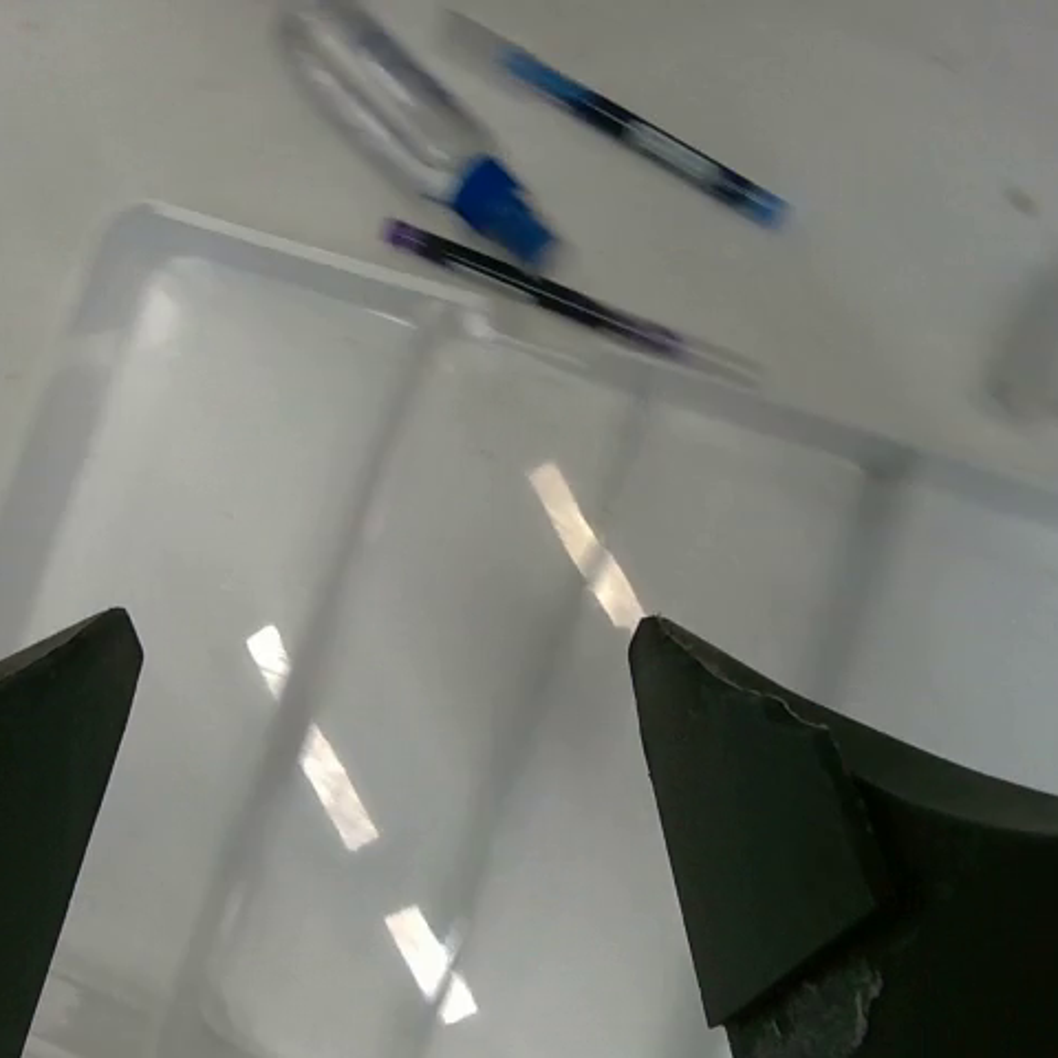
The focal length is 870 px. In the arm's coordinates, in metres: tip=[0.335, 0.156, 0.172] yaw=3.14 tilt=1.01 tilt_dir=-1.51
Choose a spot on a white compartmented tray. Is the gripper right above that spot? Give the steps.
White compartmented tray: at (386, 527)
Where the gripper would land: (449, 643)
Gap right in the image ≈ -0.022 m
Gap up in the image ≈ 0.041 m
Image right, in the arm's axes = (cos(yaw), sin(yaw)) = (cos(3.14), sin(3.14)) = (-1.000, 0.002)
Image up, in the arm's axes = (-sin(yaw), cos(yaw)) = (-0.002, -1.000)
Move = gap right · image right + gap up · image up = -0.022 · (-1.000, 0.002) + 0.041 · (-0.002, -1.000) = (0.022, -0.041) m
Target = tip + move = (0.335, 0.156) + (0.022, -0.041) = (0.357, 0.115) m
Distance to move = √(0.022² + (-0.041)²) = 0.047 m
Lined up (within 0.02 m)? 0.047 ≥ 0.02, so no
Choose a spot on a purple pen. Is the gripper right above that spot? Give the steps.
Purple pen: at (450, 254)
Where the gripper would land: (449, 643)
Gap right in the image ≈ 0.001 m
Gap up in the image ≈ 0.139 m
Image right, in the arm's axes = (cos(yaw), sin(yaw)) = (cos(3.14), sin(3.14)) = (-1.000, 0.002)
Image up, in the arm's axes = (-sin(yaw), cos(yaw)) = (-0.002, -1.000)
Move = gap right · image right + gap up · image up = 0.001 · (-1.000, 0.002) + 0.139 · (-0.002, -1.000) = (-0.001, -0.139) m
Target = tip + move = (0.335, 0.156) + (-0.001, -0.139) = (0.334, 0.017) m
Distance to move = √((-0.001)² + (-0.139)²) = 0.139 m
Lined up (within 0.02 m)? 0.139 ≥ 0.02, so no
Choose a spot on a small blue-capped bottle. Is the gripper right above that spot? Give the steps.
Small blue-capped bottle: at (366, 82)
Where the gripper would land: (449, 643)
Gap right in the image ≈ -0.027 m
Gap up in the image ≈ 0.194 m
Image right, in the arm's axes = (cos(yaw), sin(yaw)) = (cos(3.14), sin(3.14)) = (-1.000, 0.002)
Image up, in the arm's axes = (-sin(yaw), cos(yaw)) = (-0.002, -1.000)
Move = gap right · image right + gap up · image up = -0.027 · (-1.000, 0.002) + 0.194 · (-0.002, -1.000) = (0.027, -0.194) m
Target = tip + move = (0.335, 0.156) + (0.027, -0.194) = (0.362, -0.038) m
Distance to move = √(0.027² + (-0.194)²) = 0.196 m
Lined up (within 0.02 m)? 0.196 ≥ 0.02, so no
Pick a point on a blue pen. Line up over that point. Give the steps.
Blue pen: at (470, 34)
Where the gripper would land: (449, 643)
Gap right in the image ≈ 0.008 m
Gap up in the image ≈ 0.225 m
Image right, in the arm's axes = (cos(yaw), sin(yaw)) = (cos(3.14), sin(3.14)) = (-1.000, 0.002)
Image up, in the arm's axes = (-sin(yaw), cos(yaw)) = (-0.002, -1.000)
Move = gap right · image right + gap up · image up = 0.008 · (-1.000, 0.002) + 0.225 · (-0.002, -1.000) = (-0.008, -0.225) m
Target = tip + move = (0.335, 0.156) + (-0.008, -0.225) = (0.327, -0.069) m
Distance to move = √((-0.008)² + (-0.225)²) = 0.225 m
Lined up before the move (within 0.02 m)? 0.225 ≥ 0.02, so no
